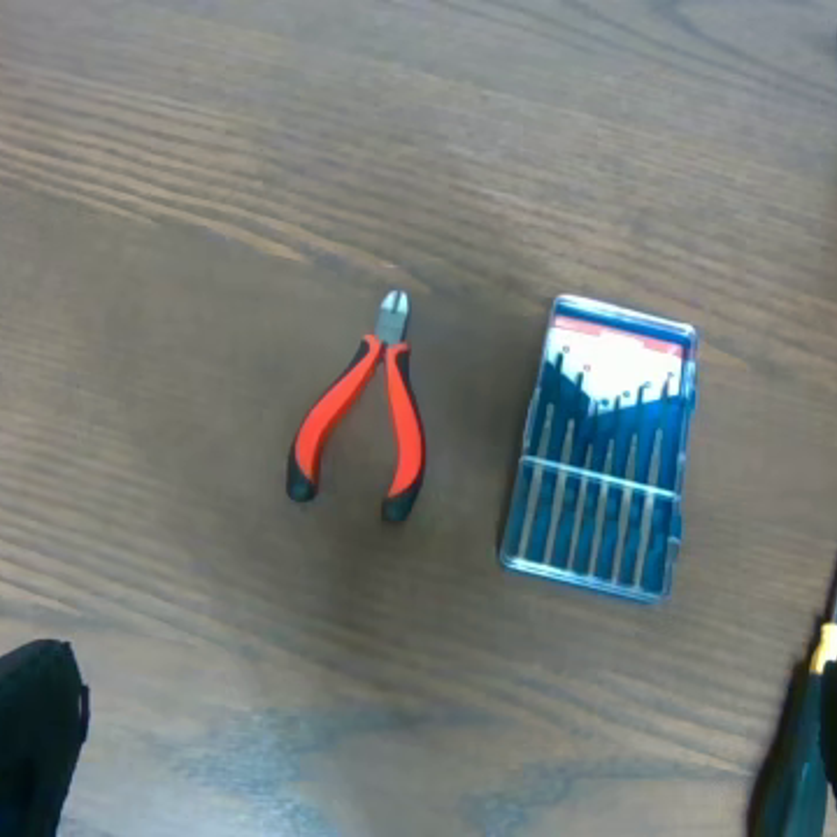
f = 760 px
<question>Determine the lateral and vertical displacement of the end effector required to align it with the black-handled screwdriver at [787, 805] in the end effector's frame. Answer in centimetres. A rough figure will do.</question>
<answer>Right by 13 centimetres and down by 18 centimetres.</answer>
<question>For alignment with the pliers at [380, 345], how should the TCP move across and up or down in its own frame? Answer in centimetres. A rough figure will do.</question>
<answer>Left by 3 centimetres and down by 5 centimetres.</answer>
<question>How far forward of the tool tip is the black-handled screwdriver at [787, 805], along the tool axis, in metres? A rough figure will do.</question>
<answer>Approx. 0.12 metres.</answer>
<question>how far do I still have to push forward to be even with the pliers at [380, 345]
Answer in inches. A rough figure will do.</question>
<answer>Approx. 10 inches.</answer>
